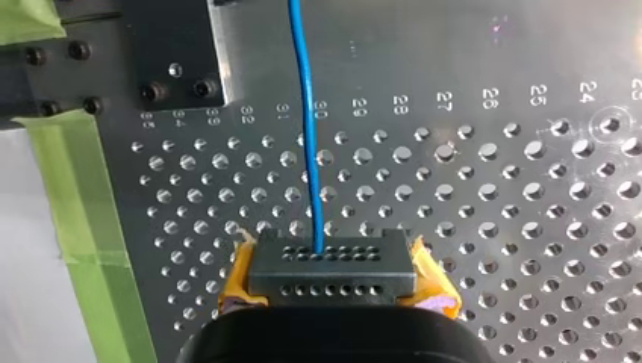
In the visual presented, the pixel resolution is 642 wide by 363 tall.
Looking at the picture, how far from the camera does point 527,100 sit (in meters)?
0.205

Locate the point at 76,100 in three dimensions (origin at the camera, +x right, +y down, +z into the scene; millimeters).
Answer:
(-141, -54, 262)

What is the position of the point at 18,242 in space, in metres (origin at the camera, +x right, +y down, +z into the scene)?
(-0.207, 0.033, 0.311)

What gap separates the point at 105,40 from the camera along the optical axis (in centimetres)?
24.5

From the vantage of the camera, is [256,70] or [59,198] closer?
[256,70]

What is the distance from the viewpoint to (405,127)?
222 mm

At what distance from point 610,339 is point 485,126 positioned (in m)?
0.129

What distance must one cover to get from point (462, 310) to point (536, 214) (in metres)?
0.066

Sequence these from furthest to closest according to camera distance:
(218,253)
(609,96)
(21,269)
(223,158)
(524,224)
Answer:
(21,269), (218,253), (223,158), (524,224), (609,96)

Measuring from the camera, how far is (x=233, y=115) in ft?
0.792

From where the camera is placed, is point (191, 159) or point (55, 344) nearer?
point (191, 159)

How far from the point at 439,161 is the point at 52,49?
0.219 m

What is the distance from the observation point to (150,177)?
26.7cm

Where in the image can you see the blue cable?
(306,114)

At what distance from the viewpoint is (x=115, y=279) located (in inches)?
11.81

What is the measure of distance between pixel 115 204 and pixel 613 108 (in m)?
0.269

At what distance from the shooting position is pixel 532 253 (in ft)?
0.745

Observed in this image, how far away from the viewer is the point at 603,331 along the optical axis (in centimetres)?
23.2
